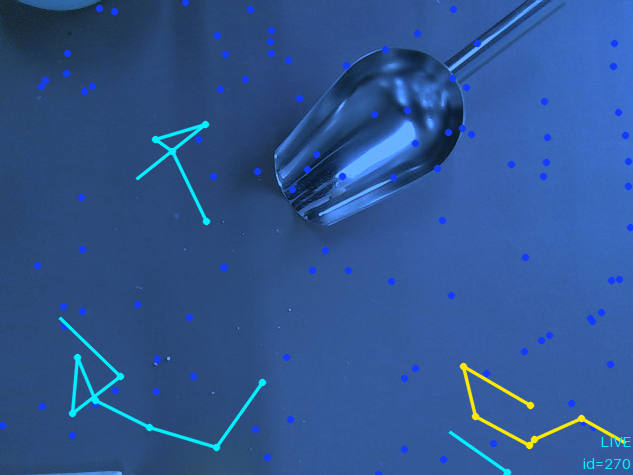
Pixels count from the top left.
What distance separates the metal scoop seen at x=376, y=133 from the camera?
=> 13.2 inches.
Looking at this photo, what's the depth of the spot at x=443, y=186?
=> 14.1 inches.
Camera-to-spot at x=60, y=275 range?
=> 14.2 inches.
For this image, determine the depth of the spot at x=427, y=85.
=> 12.9 inches.
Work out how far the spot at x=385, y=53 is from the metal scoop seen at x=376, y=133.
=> 2.2 inches.
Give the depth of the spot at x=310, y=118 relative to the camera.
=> 13.2 inches.
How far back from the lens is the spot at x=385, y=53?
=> 12.7 inches.
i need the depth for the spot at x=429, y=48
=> 14.4 inches.
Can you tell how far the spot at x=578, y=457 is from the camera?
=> 13.7 inches.
